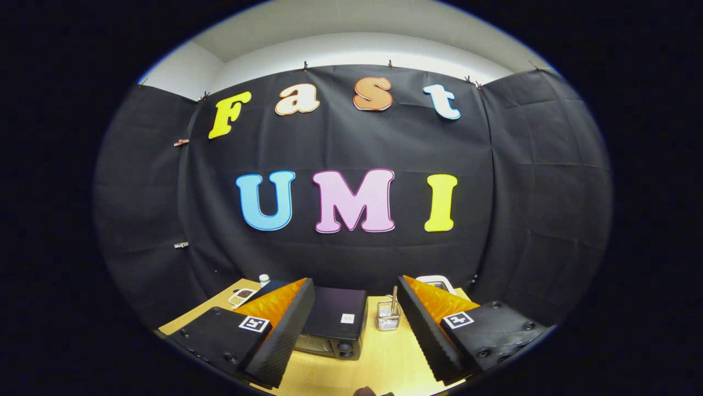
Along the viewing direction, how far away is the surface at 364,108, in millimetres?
812 millimetres.
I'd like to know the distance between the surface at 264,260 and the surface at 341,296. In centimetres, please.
64.6 centimetres.
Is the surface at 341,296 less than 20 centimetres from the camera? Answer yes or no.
No.
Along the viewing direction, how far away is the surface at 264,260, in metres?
0.869 metres.
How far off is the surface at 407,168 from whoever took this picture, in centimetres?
83.5 centimetres.
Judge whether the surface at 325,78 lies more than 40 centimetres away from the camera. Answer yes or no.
Yes.
